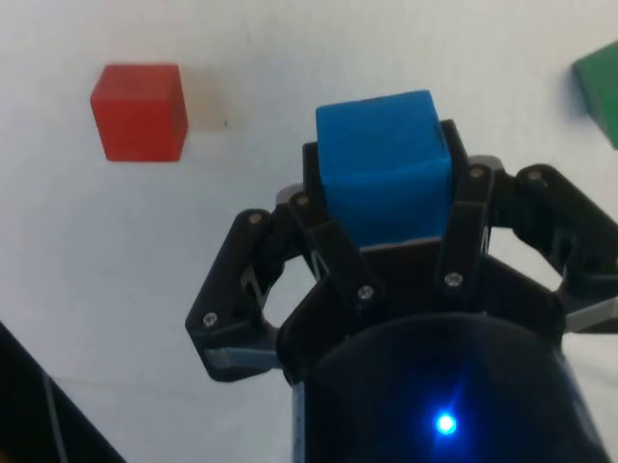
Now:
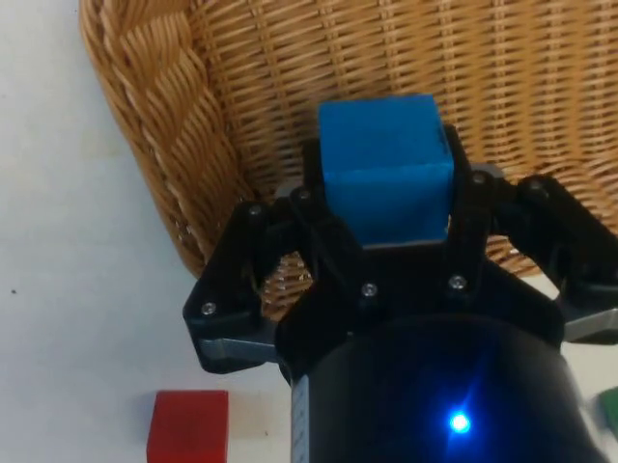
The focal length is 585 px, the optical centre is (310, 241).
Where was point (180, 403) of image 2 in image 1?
[129, 71]
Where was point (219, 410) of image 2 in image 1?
[168, 77]
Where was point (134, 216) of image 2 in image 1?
out of view
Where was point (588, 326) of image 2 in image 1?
moved
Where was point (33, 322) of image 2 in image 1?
out of view
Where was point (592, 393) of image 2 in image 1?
[566, 60]
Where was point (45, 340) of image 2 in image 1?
out of view
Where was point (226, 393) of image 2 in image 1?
[177, 67]
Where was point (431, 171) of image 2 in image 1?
moved
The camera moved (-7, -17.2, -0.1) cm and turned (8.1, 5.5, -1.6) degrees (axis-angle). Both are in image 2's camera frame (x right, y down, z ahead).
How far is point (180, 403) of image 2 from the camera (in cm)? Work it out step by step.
Match in image 1: (129, 71)
Lens distortion: small
Without the rotation = (129, 71) rotated by (-8.1, -5.5, 1.6) degrees = (76, 148)
Shift in y = 148 - 403 = -255 px
Pixels from centre = 148 - 241 = -93 px
Depth = (focal length * move down - pixels from centre * move ahead) / shift = (585 * (-17.2) - (-93) * (-0.1)) / (-255) = (-10062 - 9.3) / (-255) = -10071.3 / (-255) = 39.5 cm
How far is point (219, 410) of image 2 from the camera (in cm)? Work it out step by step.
Match in image 1: (168, 77)
Lens distortion: small
Without the rotation = (168, 77) rotated by (-8.1, -5.5, 1.6) degrees = (116, 156)
Shift in y = 156 - 410 = -254 px
Pixels from centre = 156 - 241 = -85 px
Depth = (focal length * move down - pixels from centre * move ahead) / shift = (585 * (-17.2) - (-85) * (-0.1)) / (-254) = (-10062 - 8.5) / (-254) = -10070.5 / (-254) = 39.6 cm
